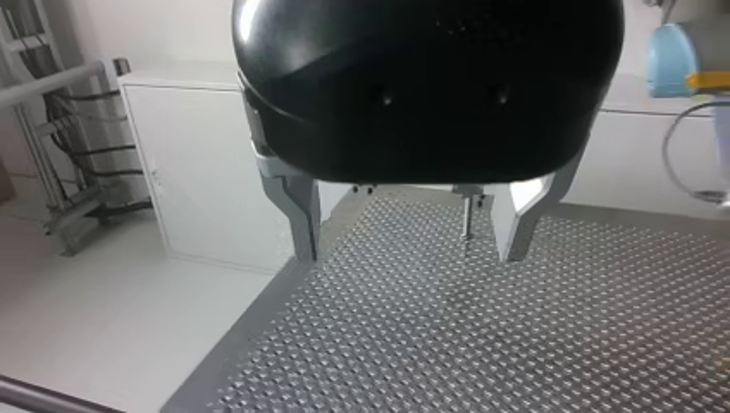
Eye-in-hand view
> How far into the scene is pixel 240,289, counting from the camera (m)?
approx. 1.98 meters
> Depth reading at pixel 204,38 (m)?
approx. 1.79 meters
> the depth at pixel 195,116 (m)?
approx. 1.69 meters
> Give the depth of pixel 185,43 relative to the camera. Use m.
approx. 1.83 meters
> Tell me the distance between the camera and pixel 11,140. Use m.
approx. 2.39 meters
